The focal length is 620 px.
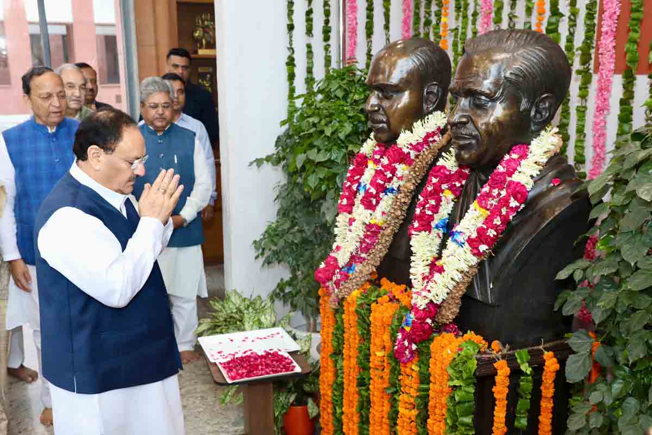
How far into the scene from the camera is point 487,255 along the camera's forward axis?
2.13 m

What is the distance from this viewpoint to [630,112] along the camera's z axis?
262 cm

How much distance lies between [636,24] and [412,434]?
188 centimetres

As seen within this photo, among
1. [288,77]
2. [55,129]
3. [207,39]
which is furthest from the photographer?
[207,39]

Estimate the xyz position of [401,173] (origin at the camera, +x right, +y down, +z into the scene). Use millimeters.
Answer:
(321, -188, 2646)

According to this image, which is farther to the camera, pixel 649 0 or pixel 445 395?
pixel 649 0

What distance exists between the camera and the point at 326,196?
3693 millimetres

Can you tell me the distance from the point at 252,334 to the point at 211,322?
67 centimetres

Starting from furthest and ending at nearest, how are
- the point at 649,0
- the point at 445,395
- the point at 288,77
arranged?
1. the point at 288,77
2. the point at 649,0
3. the point at 445,395

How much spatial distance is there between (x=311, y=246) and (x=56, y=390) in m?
2.02

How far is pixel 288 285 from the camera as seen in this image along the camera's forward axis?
13.8 feet

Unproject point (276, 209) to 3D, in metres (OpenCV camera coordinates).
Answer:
(-0.35, -0.06, 4.45)

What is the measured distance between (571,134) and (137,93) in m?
6.24

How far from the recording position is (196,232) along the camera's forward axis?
4.32m

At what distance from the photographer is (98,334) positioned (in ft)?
7.06

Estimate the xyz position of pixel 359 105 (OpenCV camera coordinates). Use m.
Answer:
(0.19, -0.64, 3.57)

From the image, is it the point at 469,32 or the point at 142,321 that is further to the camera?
the point at 469,32

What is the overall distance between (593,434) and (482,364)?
1.26 ft

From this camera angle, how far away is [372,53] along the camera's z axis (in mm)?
4293

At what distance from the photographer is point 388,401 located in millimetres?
2527

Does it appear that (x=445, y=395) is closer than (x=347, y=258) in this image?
Yes

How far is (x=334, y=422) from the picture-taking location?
3012mm

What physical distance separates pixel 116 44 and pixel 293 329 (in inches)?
208
